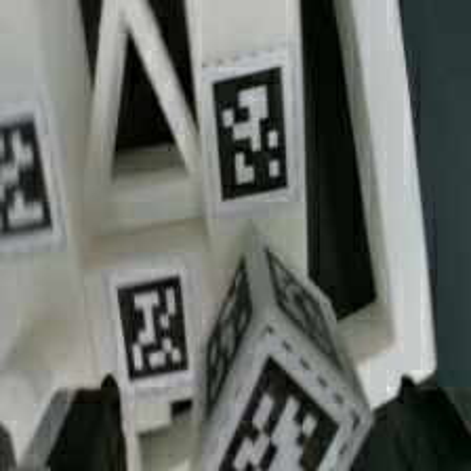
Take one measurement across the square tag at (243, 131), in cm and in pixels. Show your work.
Actual size ≈ 2.5 cm
Opposite edges: (208, 134), (294, 128)
Size in the image = √((294 − 208)² + (134 − 128)²) = 86 px
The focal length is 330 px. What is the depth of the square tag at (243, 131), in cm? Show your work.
Depth = focal length × actual size ÷ size in the image = 330 × 2.5 ÷ 86 = 9.6 cm
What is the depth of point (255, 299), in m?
0.076
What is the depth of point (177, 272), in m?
0.104
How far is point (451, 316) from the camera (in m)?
0.227
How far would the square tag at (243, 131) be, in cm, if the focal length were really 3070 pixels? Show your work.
Depth = focal length × actual size ÷ size in the image = 3070 × 2.5 ÷ 86 = 89.2 cm
